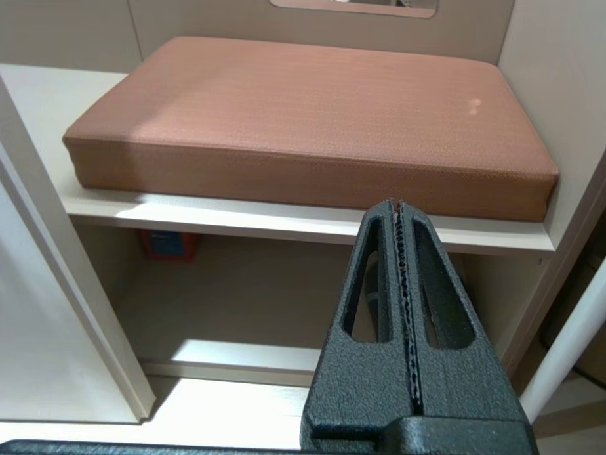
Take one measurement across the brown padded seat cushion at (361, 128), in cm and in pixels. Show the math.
Actual size ≈ 66.0 cm
Endpoints: (89, 108), (541, 142)
Size in pixels = sqrt((541 - 89)^2 + (142 - 108)^2) = 453 px
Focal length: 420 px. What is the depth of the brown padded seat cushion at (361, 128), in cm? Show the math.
Depth = focal length * actual size / size in pixels = 420 * 66.0 / 453 = 61.2 cm
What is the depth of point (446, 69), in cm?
81.8
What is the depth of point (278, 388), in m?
0.848
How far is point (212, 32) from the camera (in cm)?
87.2
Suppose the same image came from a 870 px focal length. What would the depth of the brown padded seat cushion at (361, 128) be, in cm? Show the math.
Depth = focal length * actual size / size in pixels = 870 * 66.0 / 453 = 126.8 cm
